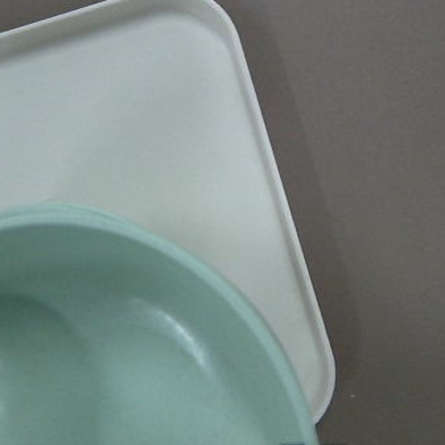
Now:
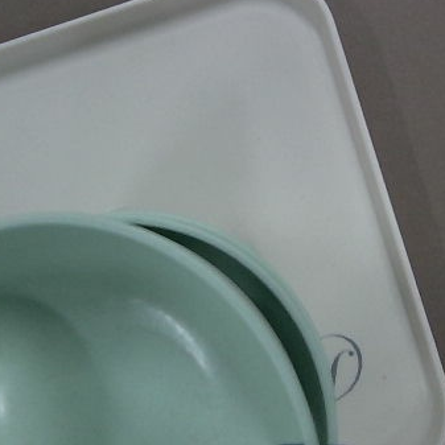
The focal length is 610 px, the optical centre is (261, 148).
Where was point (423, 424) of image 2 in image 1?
[312, 386]
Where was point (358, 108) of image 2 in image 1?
[259, 114]
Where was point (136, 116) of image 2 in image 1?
[66, 117]
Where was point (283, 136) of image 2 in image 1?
[195, 136]
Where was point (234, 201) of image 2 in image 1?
[152, 193]
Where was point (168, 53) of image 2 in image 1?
[95, 61]
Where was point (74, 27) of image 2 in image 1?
[10, 36]
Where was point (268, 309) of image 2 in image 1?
hidden
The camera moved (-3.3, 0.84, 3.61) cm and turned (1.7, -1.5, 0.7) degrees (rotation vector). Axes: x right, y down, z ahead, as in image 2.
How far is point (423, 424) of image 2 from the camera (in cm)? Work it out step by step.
In image 1: (312, 386)
Lens distortion: small
Corrected for the turn = (312, 386) rotated by (-1.7, 1.5, -0.7) degrees = (332, 407)
Shift in x = 332 - 423 = -91 px
Pixels from centre = 332 - 261 = 71 px
Depth = (focal length * move right - pixels from centre * move ahead) / shift = (610 * (-3.3) - 71 * 3.61) / (-91) = (-2013 - 256.31) / (-91) = -2269.31 / (-91) = 24.9 cm
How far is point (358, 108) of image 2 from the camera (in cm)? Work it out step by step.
In image 1: (259, 114)
Lens distortion: small
Corrected for the turn = (259, 114) rotated by (-1.7, 1.5, -0.7) degrees = (275, 132)
Shift in x = 275 - 358 = -83 px
Pixels from centre = 275 - 261 = 14 px
Depth = (focal length * move right - pixels from centre * move ahead) / shift = (610 * (-3.3) - 14 * 3.61) / (-83) = (-2013 - 50.54) / (-83) = -2063.54 / (-83) = 24.9 cm
